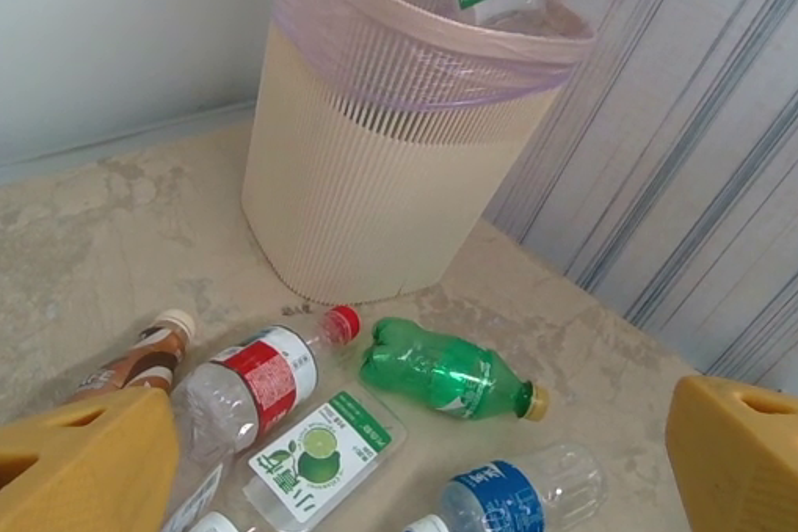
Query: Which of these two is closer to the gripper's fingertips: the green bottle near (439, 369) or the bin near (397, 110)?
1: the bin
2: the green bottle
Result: 1
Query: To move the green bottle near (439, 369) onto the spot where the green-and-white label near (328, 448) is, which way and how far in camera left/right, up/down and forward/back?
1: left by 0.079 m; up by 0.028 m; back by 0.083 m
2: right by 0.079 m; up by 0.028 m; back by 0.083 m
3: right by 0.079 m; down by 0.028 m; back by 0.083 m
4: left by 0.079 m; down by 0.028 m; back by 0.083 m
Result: 4
